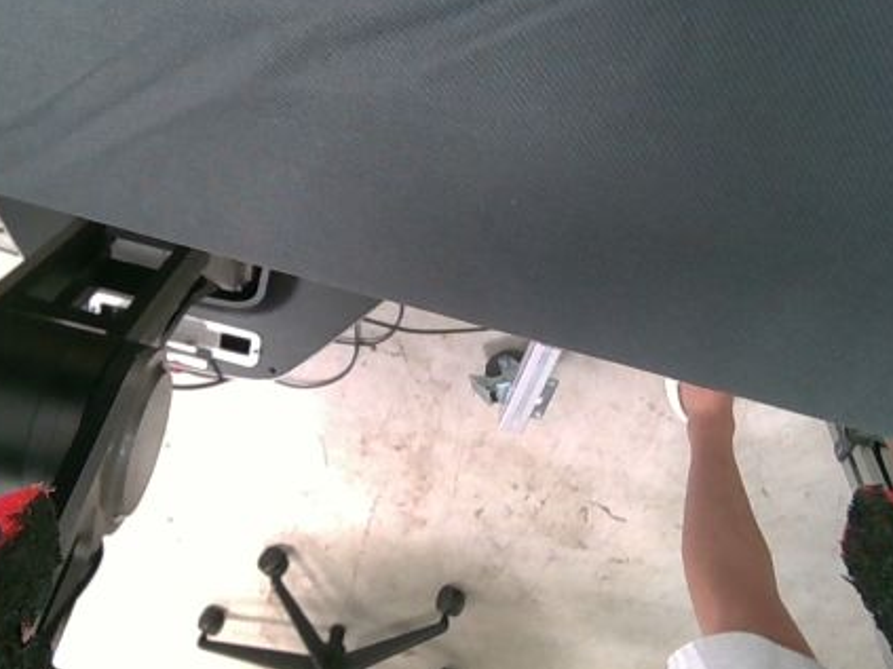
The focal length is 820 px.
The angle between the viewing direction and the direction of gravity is 40 degrees.
